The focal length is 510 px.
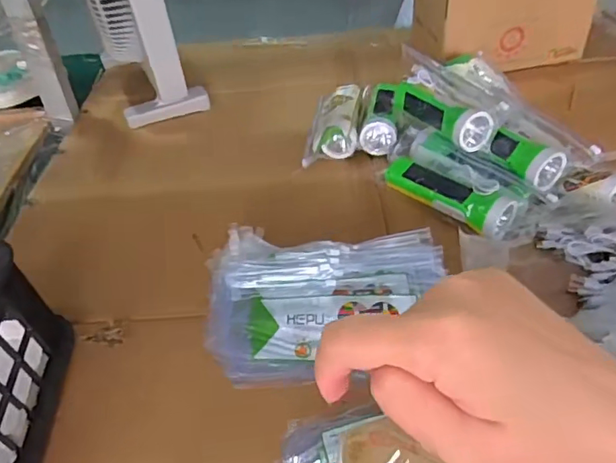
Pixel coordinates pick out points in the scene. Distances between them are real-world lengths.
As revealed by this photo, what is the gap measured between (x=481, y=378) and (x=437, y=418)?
2.2cm

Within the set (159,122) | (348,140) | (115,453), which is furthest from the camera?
(159,122)

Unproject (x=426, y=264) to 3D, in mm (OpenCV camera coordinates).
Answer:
(129, 36, 555)

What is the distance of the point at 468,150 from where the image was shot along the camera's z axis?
2.148 feet

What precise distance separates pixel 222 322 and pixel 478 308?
38.7 cm

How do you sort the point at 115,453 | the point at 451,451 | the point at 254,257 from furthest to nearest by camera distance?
the point at 254,257, the point at 115,453, the point at 451,451

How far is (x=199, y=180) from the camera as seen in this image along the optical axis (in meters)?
0.77

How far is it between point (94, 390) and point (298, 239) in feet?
0.94

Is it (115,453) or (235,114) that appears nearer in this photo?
(115,453)

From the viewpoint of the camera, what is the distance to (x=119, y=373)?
0.52 m

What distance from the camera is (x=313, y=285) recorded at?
0.55 meters

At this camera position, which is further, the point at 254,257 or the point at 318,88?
the point at 318,88

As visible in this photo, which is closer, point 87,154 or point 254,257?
point 254,257

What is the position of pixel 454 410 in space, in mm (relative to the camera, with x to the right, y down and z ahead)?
(50, 61, 173)

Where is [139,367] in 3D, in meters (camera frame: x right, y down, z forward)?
(-0.176, 0.141, 0.531)

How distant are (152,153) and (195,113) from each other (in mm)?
125

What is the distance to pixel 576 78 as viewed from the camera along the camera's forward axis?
0.96 meters

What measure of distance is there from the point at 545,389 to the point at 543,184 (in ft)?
1.67

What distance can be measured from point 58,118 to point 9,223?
0.25 metres

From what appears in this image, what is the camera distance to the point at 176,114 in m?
0.87

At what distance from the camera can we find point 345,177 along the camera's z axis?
728 millimetres

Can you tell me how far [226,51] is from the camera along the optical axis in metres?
1.10

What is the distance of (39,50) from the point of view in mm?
792
